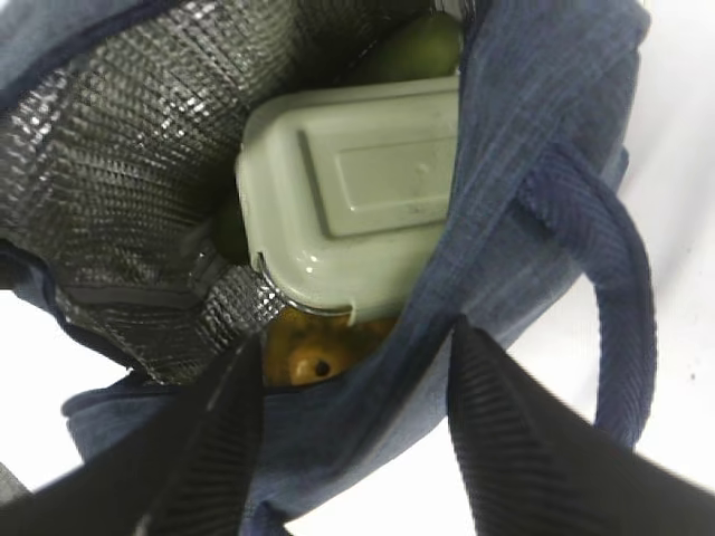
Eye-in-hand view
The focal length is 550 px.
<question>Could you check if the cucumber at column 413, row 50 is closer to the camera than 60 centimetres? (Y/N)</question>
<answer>Y</answer>
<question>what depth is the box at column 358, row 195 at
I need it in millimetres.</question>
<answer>Maybe 218 millimetres.</answer>
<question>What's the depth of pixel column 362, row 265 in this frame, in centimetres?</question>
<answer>That's 20.9 centimetres.</answer>
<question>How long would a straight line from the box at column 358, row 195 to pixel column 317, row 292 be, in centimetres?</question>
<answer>Roughly 4.2 centimetres in a straight line.</answer>
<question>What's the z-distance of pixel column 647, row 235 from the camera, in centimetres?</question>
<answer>Approximately 27.9 centimetres.</answer>
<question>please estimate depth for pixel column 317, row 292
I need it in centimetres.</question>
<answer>The depth is 20.6 centimetres.</answer>
